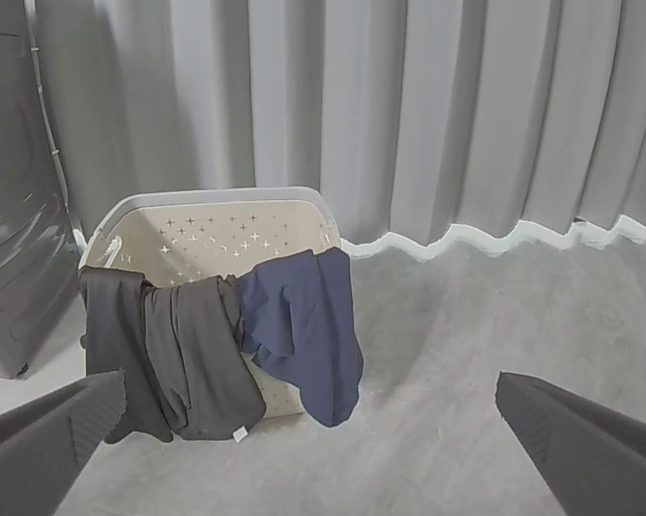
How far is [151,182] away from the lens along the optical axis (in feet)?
3.414

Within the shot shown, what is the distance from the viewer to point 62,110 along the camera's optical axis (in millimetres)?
889

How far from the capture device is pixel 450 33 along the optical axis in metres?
0.834

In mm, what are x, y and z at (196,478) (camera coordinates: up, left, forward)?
(-377, 203, 623)

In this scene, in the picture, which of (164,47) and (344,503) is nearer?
(344,503)

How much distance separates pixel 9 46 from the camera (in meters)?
0.585

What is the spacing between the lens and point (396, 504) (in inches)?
23.60

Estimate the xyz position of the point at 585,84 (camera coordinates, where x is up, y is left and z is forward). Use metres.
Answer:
(0.445, -0.737, 0.916)

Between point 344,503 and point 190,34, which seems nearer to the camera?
point 344,503

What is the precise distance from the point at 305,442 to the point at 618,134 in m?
1.191

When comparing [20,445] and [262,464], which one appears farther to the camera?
[262,464]

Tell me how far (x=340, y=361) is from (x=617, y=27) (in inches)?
43.45

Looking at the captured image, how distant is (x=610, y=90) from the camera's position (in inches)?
36.80

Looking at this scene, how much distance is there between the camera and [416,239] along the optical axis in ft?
3.929

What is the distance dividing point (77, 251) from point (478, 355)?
101.3 centimetres

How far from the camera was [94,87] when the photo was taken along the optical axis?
907 millimetres

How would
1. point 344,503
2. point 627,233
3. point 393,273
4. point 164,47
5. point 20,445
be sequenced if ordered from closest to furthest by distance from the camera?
point 20,445
point 344,503
point 164,47
point 393,273
point 627,233

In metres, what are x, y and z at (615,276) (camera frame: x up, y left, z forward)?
(-0.088, -0.871, 1.055)

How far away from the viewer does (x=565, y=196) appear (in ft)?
3.714

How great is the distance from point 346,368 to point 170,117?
814mm

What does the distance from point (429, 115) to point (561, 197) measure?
20.88 inches

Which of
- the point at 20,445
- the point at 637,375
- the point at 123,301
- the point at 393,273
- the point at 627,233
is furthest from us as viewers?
the point at 627,233

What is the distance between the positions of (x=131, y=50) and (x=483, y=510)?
3.901 feet
